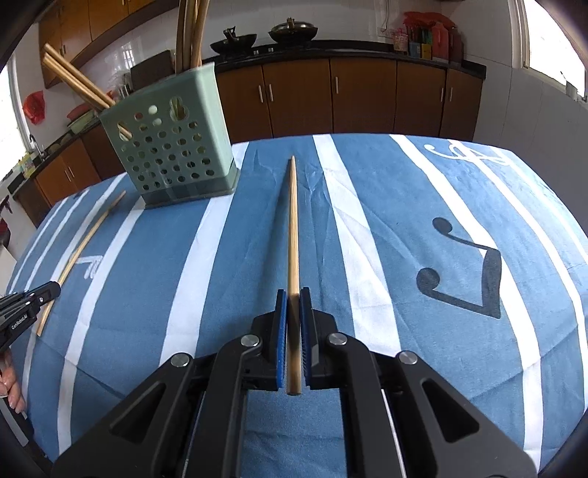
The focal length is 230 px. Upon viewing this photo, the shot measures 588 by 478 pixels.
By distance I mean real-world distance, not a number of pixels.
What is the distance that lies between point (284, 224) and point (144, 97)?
7.05 inches

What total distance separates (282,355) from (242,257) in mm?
109

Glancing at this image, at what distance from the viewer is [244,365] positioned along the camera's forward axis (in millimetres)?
68

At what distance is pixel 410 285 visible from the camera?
141 mm

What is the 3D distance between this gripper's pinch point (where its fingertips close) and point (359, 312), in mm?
42

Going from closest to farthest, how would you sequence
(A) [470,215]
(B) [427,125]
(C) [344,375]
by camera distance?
(C) [344,375] < (A) [470,215] < (B) [427,125]

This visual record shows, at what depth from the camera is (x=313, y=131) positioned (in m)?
1.267

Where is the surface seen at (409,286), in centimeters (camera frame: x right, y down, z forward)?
(8.0, 3.3, 14.1)

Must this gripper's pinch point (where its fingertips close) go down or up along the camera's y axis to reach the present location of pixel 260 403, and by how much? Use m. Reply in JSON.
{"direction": "down", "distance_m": 0.055}

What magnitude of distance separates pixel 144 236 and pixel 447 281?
0.935ft

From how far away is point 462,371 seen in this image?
0.304 feet

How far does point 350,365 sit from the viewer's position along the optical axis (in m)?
0.064

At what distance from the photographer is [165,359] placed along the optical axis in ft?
0.391

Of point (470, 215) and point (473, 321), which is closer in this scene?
point (473, 321)

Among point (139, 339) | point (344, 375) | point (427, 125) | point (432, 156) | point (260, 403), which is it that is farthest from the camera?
point (427, 125)

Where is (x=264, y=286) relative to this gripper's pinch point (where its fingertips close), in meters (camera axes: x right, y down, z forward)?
(-0.021, -0.003, 0.025)

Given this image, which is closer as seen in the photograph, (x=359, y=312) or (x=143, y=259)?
(x=359, y=312)

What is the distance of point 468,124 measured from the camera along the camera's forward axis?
3.669 ft

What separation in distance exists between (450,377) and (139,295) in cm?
23.5

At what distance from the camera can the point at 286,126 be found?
1.237 meters

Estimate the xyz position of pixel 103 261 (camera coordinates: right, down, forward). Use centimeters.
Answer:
(-21.5, 2.5, 18.8)

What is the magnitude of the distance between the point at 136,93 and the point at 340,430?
0.952 ft

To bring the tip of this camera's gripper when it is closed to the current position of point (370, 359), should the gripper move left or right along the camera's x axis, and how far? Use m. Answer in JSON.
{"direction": "right", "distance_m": 0.025}

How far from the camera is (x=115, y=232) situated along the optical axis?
0.222 m

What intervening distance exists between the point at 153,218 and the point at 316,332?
0.229 meters

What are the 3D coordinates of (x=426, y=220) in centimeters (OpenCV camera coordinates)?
(12.2, -1.7, 18.3)

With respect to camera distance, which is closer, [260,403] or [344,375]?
[344,375]
